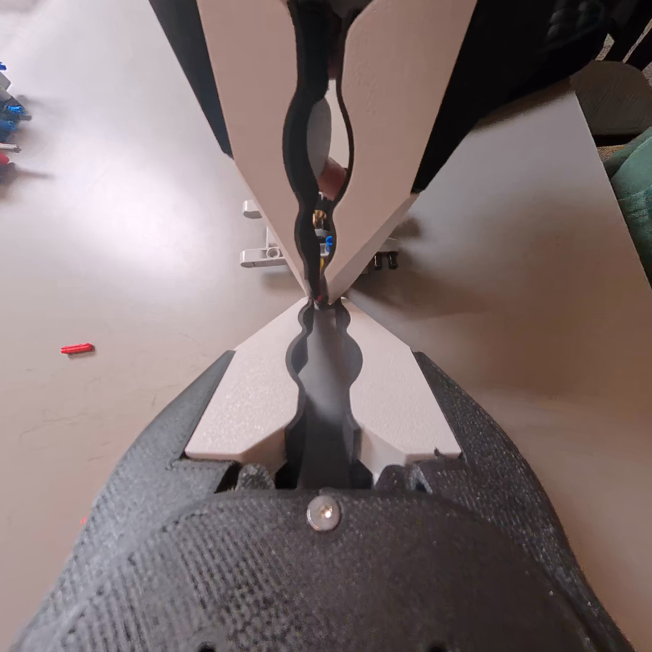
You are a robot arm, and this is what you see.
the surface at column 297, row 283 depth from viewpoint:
16 cm
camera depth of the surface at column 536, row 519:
5 cm
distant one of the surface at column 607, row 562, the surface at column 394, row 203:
the surface at column 607, row 562
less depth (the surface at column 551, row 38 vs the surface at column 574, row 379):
the surface at column 574, row 379
